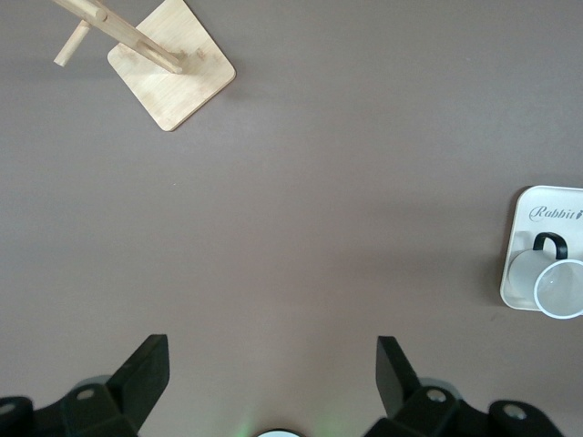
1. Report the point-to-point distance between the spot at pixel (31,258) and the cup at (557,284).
roughly 95.8 cm
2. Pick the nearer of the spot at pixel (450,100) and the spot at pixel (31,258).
That's the spot at pixel (450,100).
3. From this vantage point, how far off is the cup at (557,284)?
60.0 cm or so.
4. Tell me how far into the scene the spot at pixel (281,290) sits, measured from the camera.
I'd say 65.3 cm.
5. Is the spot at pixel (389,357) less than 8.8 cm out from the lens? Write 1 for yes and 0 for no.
0
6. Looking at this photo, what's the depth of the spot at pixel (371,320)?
I'd say 65.3 cm.
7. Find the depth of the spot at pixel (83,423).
The spot at pixel (83,423) sits about 9.0 cm away.
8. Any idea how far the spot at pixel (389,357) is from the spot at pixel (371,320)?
Approximately 55.1 cm.
